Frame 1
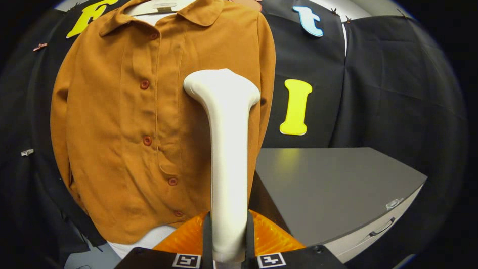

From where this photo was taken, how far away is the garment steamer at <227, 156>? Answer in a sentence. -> Its depth is about 130 millimeters.
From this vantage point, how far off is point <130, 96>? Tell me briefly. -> Roughly 207 millimeters from the viewpoint.
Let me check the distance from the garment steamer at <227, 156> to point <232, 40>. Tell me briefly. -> Just about 224 millimeters.
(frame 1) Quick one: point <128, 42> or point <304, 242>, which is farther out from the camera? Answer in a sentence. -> Point <128, 42> is further.
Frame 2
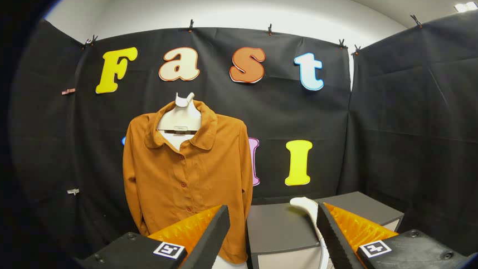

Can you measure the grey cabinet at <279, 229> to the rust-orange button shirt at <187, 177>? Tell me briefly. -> Straight line: 335 millimeters.
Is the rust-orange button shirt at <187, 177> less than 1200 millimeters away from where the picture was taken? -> yep
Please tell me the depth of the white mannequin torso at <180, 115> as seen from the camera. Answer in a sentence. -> I'd estimate 558 millimeters.
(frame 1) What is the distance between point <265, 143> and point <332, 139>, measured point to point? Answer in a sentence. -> I'd say 476 millimeters.
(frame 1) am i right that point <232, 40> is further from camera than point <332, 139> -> nope
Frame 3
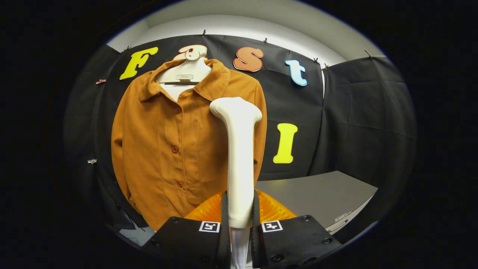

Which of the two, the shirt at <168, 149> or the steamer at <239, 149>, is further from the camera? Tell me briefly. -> Probably the shirt.
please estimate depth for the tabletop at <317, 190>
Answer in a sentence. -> Its depth is about 333 millimeters.
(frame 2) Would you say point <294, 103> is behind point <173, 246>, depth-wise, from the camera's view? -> yep
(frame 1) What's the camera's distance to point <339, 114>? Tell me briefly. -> Roughly 875 millimeters from the viewpoint.
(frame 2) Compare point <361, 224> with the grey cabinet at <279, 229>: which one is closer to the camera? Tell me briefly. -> Point <361, 224>, I think.
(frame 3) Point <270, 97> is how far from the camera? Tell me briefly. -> Maybe 718 millimeters.
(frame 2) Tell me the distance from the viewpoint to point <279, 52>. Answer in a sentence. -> Its depth is about 972 millimeters.
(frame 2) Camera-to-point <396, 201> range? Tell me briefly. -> About 611 millimeters.
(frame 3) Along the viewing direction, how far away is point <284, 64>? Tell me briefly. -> 704 millimeters, roughly.
